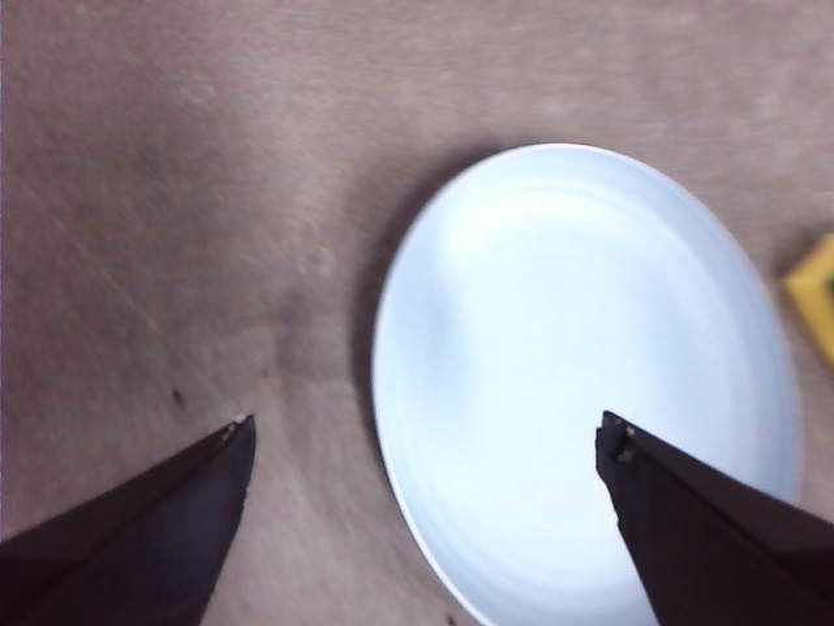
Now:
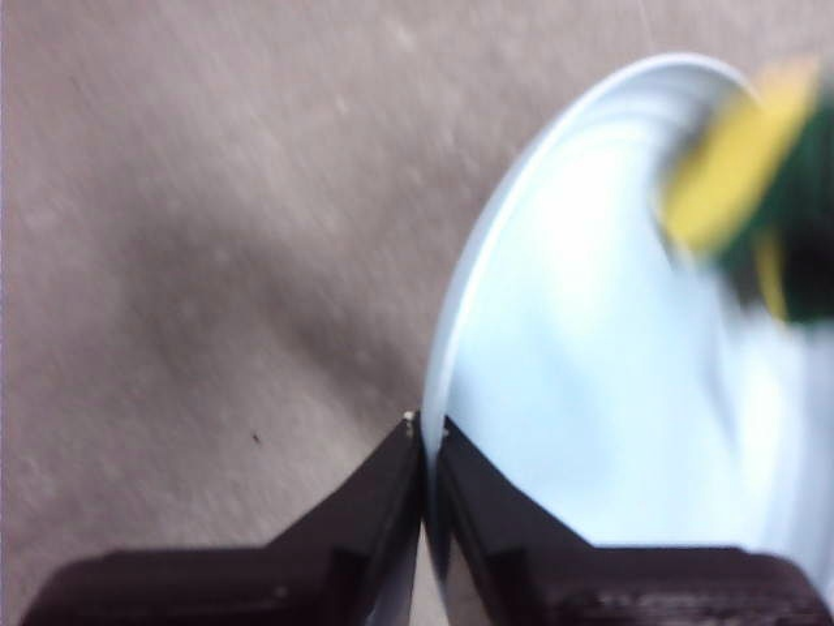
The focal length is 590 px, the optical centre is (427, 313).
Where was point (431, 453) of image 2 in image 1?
on the gripper
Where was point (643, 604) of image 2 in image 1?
on the gripper
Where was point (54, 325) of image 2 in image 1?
[382, 92]
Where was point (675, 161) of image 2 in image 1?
out of view
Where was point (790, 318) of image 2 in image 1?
out of view
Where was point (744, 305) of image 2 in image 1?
out of view
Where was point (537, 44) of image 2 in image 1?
out of view
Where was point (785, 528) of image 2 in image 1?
out of view
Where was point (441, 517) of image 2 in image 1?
on the gripper
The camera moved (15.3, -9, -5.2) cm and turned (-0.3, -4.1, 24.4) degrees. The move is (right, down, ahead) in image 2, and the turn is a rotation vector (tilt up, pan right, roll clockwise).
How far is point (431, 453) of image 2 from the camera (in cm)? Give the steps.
Match in image 1: it moves with the camera, so can't triangulate
Estimated depth ≈ 11.3 cm
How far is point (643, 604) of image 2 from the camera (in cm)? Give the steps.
Match in image 1: it moves with the camera, so can't triangulate
Estimated depth ≈ 5.2 cm
